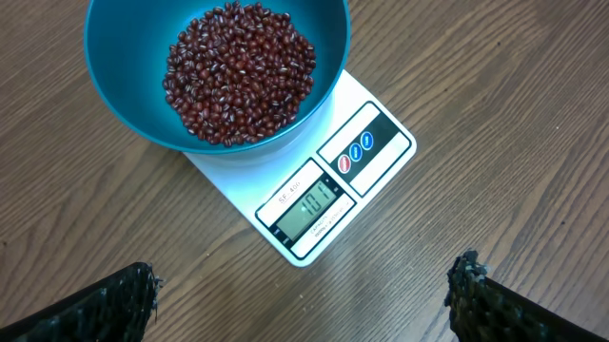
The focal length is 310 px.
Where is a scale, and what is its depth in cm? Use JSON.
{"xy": [299, 183], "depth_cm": 25.9}
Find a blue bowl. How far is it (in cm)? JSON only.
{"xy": [134, 28], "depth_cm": 22.8}
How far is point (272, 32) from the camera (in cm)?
25.5
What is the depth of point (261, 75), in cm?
24.4
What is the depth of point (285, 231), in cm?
25.4
